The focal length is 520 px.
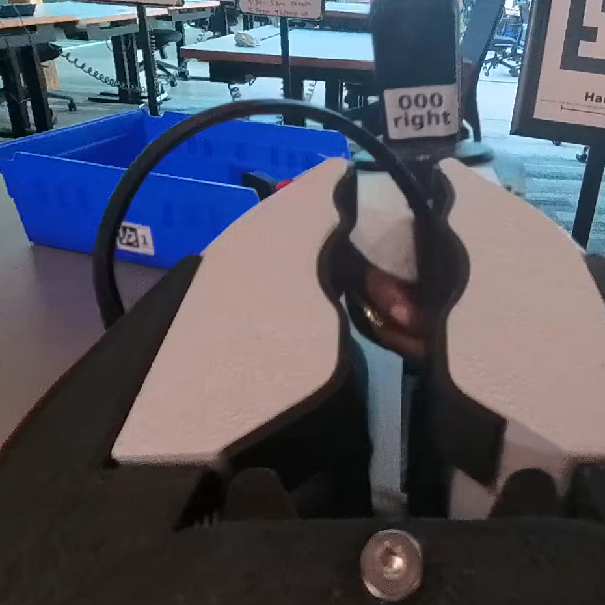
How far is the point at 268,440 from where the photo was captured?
0.071 m

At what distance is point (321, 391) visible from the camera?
0.074 metres

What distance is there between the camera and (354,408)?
340mm

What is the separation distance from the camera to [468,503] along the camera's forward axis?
29.3 cm

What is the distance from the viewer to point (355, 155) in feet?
0.878

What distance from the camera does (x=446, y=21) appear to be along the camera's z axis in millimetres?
232

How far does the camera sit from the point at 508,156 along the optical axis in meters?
3.265
